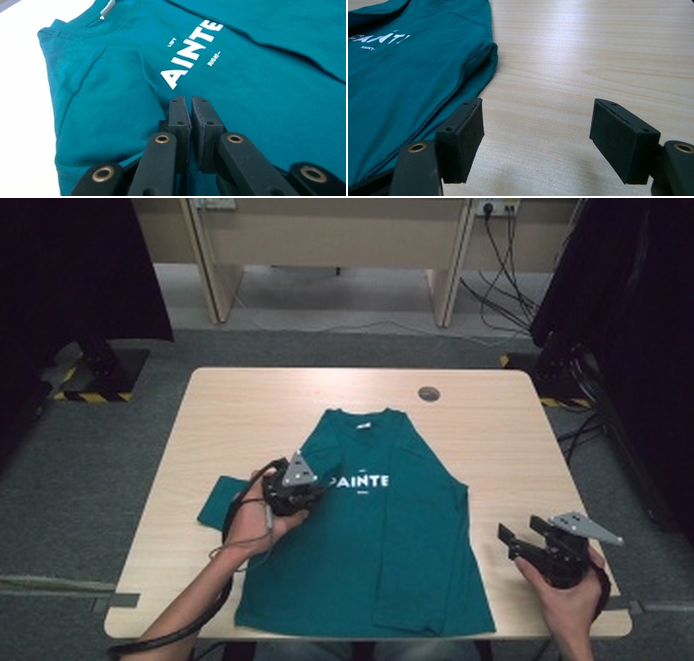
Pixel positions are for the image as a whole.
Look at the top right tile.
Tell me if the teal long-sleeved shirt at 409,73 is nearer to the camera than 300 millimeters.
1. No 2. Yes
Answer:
2
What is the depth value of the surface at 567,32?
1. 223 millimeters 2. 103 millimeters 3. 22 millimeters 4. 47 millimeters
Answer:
1
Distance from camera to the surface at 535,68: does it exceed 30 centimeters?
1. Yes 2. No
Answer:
2
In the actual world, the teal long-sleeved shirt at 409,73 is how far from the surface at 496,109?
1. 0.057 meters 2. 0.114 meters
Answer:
2
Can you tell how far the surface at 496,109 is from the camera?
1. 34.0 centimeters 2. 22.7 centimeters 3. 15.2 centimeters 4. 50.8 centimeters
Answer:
3
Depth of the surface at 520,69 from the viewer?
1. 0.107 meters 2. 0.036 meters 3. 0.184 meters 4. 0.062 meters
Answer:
3
